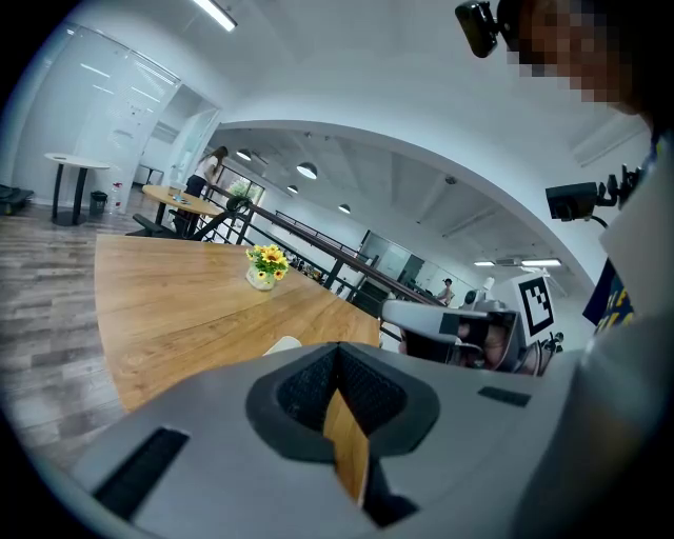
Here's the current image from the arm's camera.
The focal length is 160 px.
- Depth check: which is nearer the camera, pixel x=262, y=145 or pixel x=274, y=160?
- Pixel x=262, y=145
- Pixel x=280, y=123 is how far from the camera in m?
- 1.54 meters
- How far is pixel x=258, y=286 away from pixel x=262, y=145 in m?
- 5.40 meters
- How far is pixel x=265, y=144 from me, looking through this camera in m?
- 3.91 meters
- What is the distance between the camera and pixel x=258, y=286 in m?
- 0.59 meters
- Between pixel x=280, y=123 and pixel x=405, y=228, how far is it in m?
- 4.95 meters
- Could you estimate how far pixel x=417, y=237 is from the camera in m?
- 5.23 meters
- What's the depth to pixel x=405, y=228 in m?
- 5.30 meters
